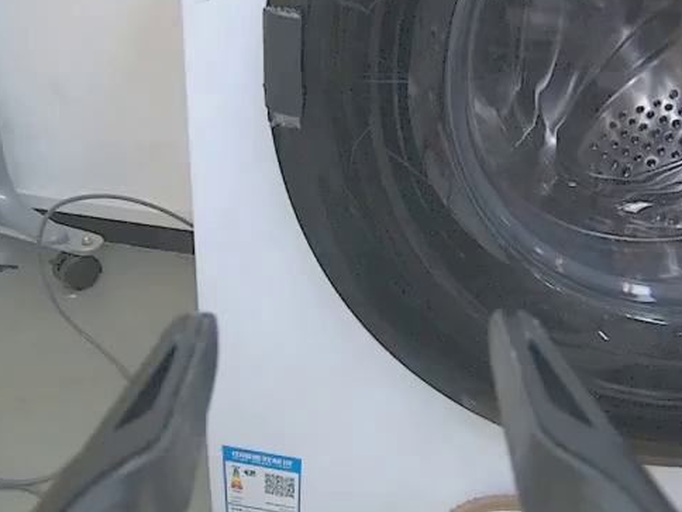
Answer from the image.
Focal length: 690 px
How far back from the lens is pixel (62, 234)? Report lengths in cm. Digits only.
109.5
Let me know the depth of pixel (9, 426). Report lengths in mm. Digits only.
802
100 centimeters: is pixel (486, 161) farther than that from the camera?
no
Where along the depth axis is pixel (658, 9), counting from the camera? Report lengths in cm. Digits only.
40.4
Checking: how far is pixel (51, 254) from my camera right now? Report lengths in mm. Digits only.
1124
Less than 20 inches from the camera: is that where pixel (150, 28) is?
no
